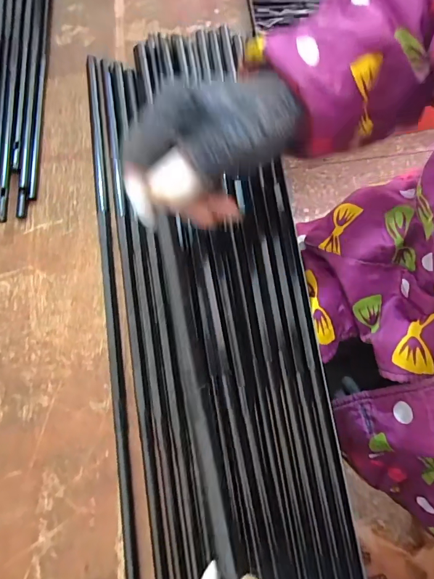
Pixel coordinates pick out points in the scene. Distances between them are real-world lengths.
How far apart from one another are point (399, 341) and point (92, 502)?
0.841 ft

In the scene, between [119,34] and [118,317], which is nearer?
[118,317]

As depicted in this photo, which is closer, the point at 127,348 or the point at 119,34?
the point at 127,348

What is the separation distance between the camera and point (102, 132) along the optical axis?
361 millimetres

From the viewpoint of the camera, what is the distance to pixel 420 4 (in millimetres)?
214

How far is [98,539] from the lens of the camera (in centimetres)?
29.2

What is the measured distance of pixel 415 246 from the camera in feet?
1.02

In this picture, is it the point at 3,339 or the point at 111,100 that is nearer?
the point at 3,339

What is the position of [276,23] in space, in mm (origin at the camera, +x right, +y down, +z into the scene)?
(148, -666, 792)

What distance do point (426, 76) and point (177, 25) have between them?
301mm

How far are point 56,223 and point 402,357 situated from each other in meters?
0.33

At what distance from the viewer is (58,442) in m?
0.31

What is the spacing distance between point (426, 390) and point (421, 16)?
0.29 m

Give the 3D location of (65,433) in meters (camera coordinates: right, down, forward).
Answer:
(-0.113, 0.102, 0.308)

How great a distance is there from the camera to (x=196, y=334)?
31.6 centimetres

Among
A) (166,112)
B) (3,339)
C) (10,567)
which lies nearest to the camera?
(166,112)

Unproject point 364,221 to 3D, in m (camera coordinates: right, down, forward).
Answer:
(0.137, -0.065, 0.327)

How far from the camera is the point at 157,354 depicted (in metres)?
0.31

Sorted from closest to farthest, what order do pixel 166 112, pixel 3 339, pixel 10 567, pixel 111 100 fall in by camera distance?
1. pixel 166 112
2. pixel 10 567
3. pixel 3 339
4. pixel 111 100

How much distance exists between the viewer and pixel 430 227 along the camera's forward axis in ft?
0.78

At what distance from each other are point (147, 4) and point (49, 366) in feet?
1.38

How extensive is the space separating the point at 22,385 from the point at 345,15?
36.6 centimetres

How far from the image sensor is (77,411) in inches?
12.25
